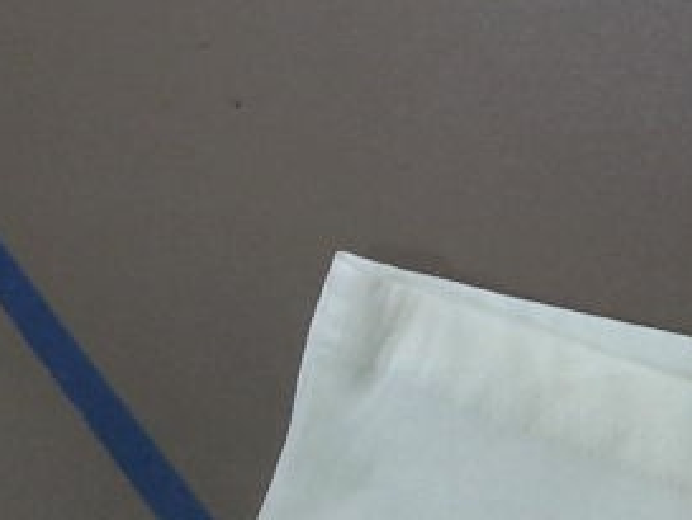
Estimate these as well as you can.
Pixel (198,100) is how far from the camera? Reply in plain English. About 298mm from the camera.
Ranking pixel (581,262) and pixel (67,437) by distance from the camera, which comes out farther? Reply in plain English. Pixel (67,437), it's more distant.
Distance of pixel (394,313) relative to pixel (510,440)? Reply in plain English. 39mm or so.
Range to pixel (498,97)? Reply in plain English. The depth is 258mm.
